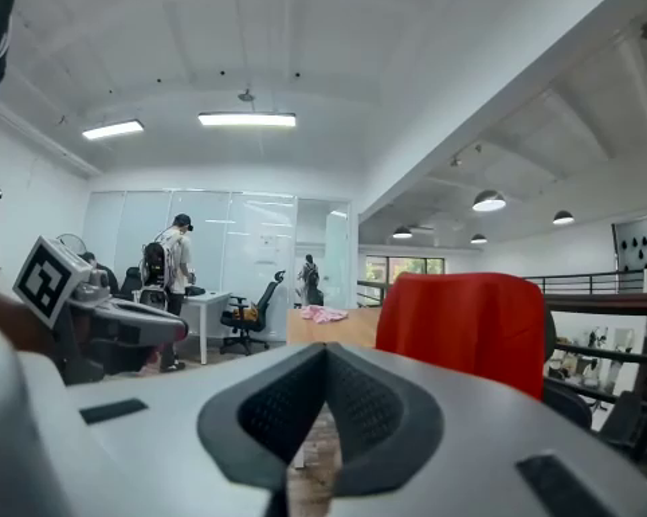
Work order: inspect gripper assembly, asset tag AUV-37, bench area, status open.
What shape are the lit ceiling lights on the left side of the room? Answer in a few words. Long, thin rectangles
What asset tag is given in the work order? The asset tag in the work order is AUV-37.
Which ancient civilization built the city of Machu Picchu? Machu Picchu was built by the Inca civilization.
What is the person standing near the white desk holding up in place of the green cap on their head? The cap on that person's head is black, not green, and they aren't seen holding anything up in its place.
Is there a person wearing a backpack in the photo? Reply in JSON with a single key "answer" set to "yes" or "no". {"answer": "yes"}
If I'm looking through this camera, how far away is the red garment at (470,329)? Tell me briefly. Maybe 21 cm.
